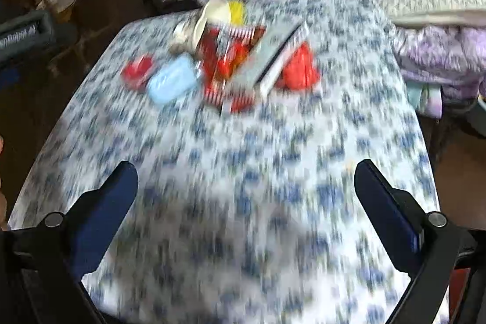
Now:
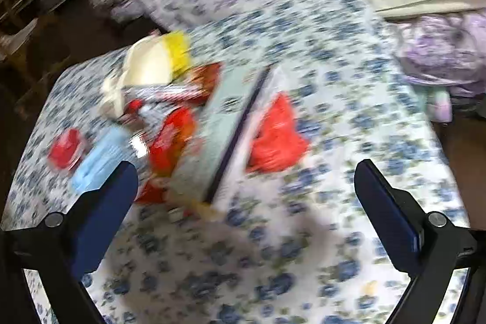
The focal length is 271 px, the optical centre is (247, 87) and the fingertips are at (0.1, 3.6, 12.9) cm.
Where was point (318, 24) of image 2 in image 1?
[337, 12]
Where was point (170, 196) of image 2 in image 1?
[225, 89]
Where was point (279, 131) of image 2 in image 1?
[302, 64]
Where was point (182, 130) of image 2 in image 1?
[238, 55]
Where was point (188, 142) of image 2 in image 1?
[242, 61]
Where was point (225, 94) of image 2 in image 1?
[272, 35]
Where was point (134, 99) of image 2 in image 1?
[213, 28]
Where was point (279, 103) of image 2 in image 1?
[304, 47]
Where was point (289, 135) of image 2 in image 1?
[308, 68]
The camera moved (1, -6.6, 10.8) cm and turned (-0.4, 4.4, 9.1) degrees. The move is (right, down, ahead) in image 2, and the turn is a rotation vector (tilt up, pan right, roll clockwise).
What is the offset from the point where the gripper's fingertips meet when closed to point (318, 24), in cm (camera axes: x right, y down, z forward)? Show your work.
In image 1: (337, 12)
Lens distortion: too large to triangulate
Depth ≈ 30.5 cm
Right of the camera ≈ 8.3 cm
Down from the camera ≈ -7.4 cm
From the fingertips = (right, down, depth) - fingertips = (8.3, -7.4, 30.5) - (0.1, 3.6, 12.9) = (8.2, -11.0, 17.6) cm
Would the fingertips close on that exact spot? no
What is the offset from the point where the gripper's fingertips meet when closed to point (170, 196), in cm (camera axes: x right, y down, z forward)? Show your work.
In image 1: (225, 89)
Lens distortion: too large to triangulate
Depth ≈ 15.2 cm
Right of the camera ≈ -4.8 cm
Down from the camera ≈ 6.6 cm
From the fingertips = (right, down, depth) - fingertips = (-4.8, 6.6, 15.2) - (0.1, 3.6, 12.9) = (-4.9, 3.0, 2.3) cm
Would the fingertips close on that exact spot? no
